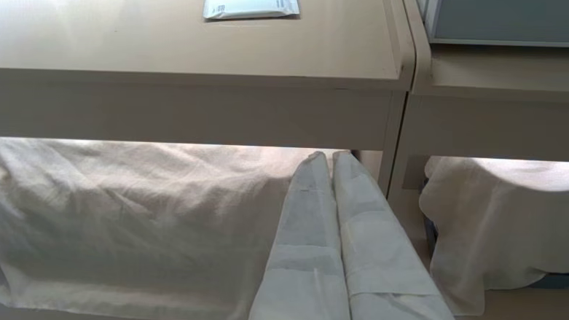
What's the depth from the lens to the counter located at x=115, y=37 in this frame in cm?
57.6
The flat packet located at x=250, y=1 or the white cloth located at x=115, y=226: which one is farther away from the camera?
white cloth
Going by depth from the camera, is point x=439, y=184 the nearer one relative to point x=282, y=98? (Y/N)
N
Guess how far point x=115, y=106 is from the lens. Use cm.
54.4
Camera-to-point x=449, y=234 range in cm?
86.1
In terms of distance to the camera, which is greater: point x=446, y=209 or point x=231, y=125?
point x=446, y=209
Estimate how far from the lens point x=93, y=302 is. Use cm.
85.3
